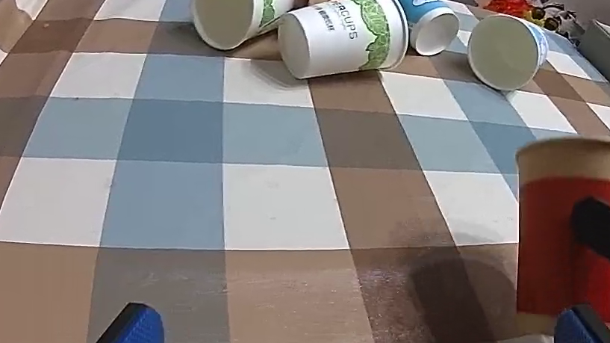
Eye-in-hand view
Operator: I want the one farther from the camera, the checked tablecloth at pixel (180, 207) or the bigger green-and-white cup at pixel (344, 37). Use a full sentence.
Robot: Of the checked tablecloth at pixel (180, 207) and the bigger green-and-white cup at pixel (344, 37), the one sitting further away is the bigger green-and-white cup.
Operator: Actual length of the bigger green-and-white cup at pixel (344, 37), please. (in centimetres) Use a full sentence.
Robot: At full length, the bigger green-and-white cup at pixel (344, 37) measures close to 9.9 centimetres.
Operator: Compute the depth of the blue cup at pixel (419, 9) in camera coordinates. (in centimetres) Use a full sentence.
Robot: Measured from the camera, the blue cup at pixel (419, 9) is 40.3 centimetres away.
